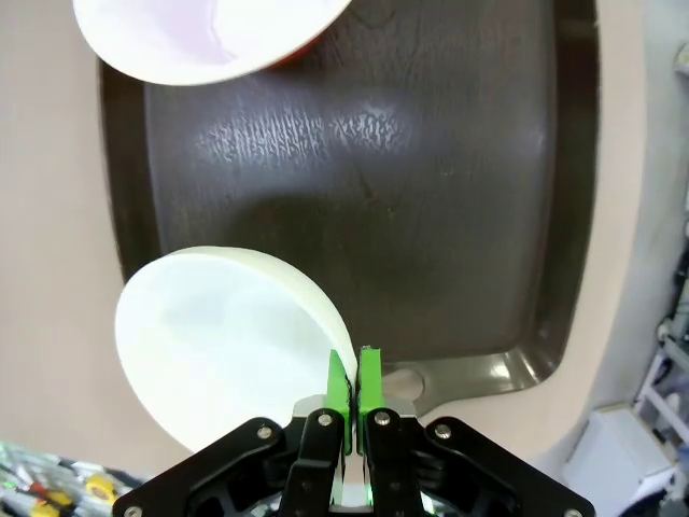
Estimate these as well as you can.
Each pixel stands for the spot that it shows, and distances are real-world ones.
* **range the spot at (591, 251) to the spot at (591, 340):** 8.2 cm.
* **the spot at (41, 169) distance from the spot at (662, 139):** 165.8 cm.
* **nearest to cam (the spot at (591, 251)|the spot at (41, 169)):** The spot at (41, 169).
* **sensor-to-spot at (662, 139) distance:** 105.4 cm.
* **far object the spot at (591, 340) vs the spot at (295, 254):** The spot at (591, 340).
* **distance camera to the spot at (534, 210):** 23.1 cm.
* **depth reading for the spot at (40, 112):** 18.9 cm.
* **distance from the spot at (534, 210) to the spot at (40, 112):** 33.7 cm.
